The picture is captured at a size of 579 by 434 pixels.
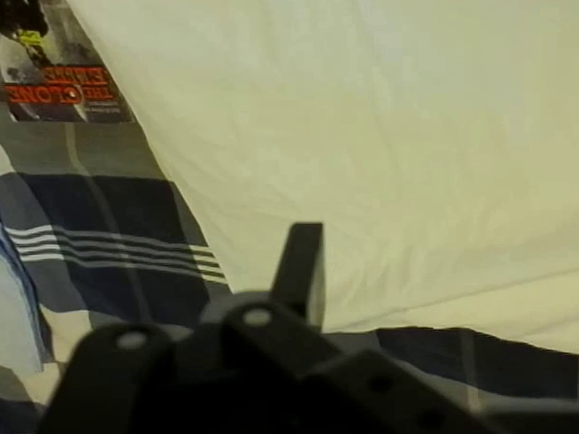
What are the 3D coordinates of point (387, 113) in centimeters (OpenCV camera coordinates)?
(4.8, -5.0, 33.4)

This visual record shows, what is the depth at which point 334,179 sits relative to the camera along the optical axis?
38.8cm

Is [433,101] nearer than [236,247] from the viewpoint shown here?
Yes

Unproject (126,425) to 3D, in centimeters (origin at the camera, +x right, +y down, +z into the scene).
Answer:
(-2.1, 2.7, 9.5)

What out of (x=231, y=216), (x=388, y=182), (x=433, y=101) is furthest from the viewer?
(x=231, y=216)

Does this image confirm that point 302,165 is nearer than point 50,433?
No

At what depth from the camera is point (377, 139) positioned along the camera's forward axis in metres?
0.353

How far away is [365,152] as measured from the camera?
364 mm

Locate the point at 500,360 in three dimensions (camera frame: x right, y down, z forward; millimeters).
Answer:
(152, 103, 496)

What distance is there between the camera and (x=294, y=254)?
143 millimetres

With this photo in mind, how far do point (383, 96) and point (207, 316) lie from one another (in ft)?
1.150

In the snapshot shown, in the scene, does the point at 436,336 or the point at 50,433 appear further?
the point at 436,336

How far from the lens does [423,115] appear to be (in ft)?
1.083

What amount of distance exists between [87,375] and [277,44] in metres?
0.247

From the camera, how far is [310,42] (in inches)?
12.56

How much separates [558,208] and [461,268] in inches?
3.04

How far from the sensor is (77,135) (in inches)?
22.45

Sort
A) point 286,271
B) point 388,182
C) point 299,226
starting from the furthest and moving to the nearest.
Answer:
point 388,182 > point 299,226 > point 286,271

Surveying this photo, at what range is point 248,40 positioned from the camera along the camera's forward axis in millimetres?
336

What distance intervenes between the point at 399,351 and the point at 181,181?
21.2cm

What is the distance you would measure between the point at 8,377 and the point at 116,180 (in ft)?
1.230

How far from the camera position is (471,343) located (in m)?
0.499

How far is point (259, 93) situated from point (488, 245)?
5.93 inches
